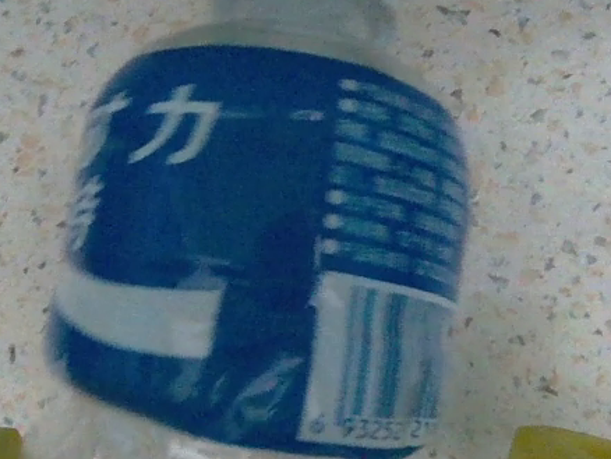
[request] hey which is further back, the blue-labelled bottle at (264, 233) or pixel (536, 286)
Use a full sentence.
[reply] Comparing the blue-labelled bottle at (264, 233) with pixel (536, 286), the object at greater depth is pixel (536, 286).
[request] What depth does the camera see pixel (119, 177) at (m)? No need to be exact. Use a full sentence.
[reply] Measured from the camera, pixel (119, 177) is 0.07 metres away.
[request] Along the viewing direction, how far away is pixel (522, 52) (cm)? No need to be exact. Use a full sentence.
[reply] Along the camera's viewing axis, pixel (522, 52) is 11 centimetres out.
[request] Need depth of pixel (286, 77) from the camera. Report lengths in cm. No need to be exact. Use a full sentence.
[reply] The depth of pixel (286, 77) is 6 centimetres.
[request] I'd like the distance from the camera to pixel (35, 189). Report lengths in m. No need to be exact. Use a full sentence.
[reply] From the lens, pixel (35, 189) is about 0.13 metres away.
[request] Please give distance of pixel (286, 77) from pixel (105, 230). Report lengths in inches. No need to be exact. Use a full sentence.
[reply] Pixel (286, 77) and pixel (105, 230) sit about 1 inch from each other.
